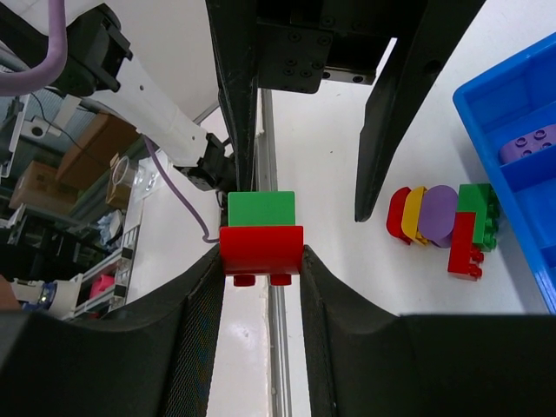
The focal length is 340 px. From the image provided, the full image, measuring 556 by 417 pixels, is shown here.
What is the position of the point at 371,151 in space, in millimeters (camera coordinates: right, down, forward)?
(47, -32, 172)

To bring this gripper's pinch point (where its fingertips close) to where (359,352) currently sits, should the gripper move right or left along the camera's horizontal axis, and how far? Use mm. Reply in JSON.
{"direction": "right", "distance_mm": 18}

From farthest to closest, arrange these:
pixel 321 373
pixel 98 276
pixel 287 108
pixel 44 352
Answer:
pixel 98 276, pixel 287 108, pixel 321 373, pixel 44 352

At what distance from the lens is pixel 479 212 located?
1.105 feet

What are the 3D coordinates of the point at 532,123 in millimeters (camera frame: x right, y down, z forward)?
(270, -95, 356)

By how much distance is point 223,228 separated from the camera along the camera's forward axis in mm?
129

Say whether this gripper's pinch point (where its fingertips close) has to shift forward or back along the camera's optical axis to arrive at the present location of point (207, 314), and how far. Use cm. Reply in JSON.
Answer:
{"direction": "back", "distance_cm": 4.4}

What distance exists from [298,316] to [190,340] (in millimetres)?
416

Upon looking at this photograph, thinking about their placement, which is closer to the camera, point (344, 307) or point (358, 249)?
point (344, 307)

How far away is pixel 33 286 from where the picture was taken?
3.421ft

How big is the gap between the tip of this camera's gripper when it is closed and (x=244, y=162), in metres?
0.048

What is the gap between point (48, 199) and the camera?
4040mm

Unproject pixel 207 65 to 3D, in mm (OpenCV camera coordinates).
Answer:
(-173, -361, 824)

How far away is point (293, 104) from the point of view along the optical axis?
67.8 cm

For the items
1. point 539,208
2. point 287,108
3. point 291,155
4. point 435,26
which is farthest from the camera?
point 287,108

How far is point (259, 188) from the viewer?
0.651 metres

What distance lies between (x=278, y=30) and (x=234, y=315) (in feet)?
1.595

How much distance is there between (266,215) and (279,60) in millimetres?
89

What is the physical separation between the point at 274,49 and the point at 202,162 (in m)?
0.413

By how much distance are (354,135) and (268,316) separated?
0.311m

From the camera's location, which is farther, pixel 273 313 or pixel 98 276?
pixel 98 276

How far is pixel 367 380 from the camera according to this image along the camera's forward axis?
0.052 meters

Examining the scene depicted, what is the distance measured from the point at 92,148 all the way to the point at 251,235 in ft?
13.994

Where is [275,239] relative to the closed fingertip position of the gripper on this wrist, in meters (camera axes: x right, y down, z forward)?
(0.005, -0.007, -0.020)

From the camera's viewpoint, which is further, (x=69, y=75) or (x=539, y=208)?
(x=69, y=75)

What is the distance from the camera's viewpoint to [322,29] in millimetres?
164

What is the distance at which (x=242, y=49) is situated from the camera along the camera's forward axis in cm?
14.5
